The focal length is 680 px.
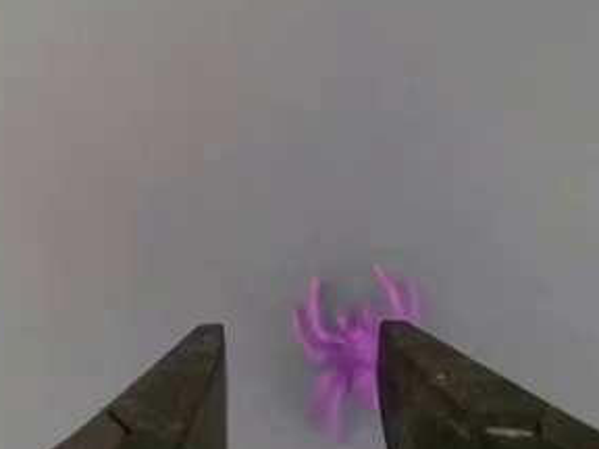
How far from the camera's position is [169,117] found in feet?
0.43

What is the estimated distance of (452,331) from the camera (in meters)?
0.13

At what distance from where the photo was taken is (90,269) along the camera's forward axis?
0.433ft

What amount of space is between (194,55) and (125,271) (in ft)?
0.15

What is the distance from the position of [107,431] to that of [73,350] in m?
0.07

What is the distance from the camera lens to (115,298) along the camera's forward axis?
13.2 centimetres

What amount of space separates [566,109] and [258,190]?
59mm

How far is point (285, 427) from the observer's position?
131mm

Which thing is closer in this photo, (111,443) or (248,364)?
(111,443)

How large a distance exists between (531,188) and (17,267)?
101mm

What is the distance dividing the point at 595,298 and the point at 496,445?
7.2 cm

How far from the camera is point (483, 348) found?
0.429ft

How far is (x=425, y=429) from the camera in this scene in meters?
0.09

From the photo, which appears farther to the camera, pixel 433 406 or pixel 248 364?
pixel 248 364

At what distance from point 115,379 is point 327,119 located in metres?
0.07

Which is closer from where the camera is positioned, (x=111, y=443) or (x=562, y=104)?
(x=111, y=443)

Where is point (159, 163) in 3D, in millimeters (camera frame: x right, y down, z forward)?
(-28, -12, 131)

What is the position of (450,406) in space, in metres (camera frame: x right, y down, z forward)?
(0.017, 0.021, 0.078)

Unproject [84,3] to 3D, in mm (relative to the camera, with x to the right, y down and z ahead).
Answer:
(-43, -44, 131)

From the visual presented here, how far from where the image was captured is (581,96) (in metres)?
0.13

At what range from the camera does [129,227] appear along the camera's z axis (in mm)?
132
